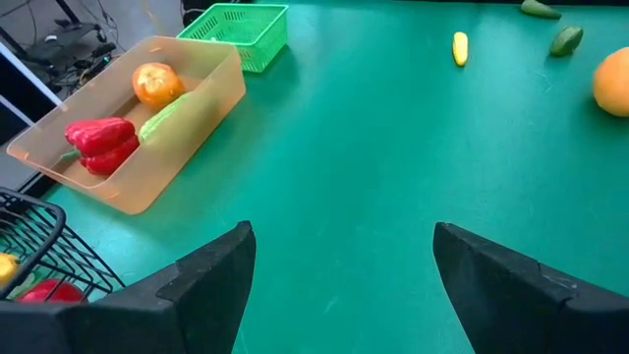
<question>If the green cucumber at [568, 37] were nudged slightly to the right from the camera's view, would the green cucumber and the red pepper at [103, 138] end up further apart or closer together?
A: closer together
B: further apart</question>
<answer>B</answer>
<question>Dragging the orange fruit at [612, 70] to the right in the image: toward the centre or away from the centre?
A: toward the centre
B: away from the centre</question>
<answer>B</answer>
<question>To push the green cucumber away from the red pepper at [103, 138], should I put my hand on the right or left side of the green cucumber, as seen from the camera?
A: right
B: left</question>
<answer>B</answer>
